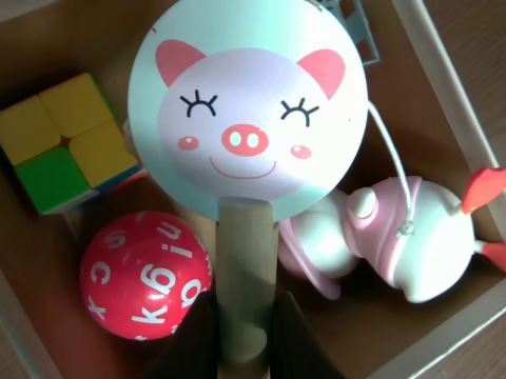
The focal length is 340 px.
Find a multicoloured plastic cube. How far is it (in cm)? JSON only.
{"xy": [57, 132], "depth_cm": 14.2}
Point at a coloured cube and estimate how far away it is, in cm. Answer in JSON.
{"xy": [101, 156], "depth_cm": 14.5}
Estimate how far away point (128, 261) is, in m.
0.138
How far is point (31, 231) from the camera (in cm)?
14.4
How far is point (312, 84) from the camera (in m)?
0.067
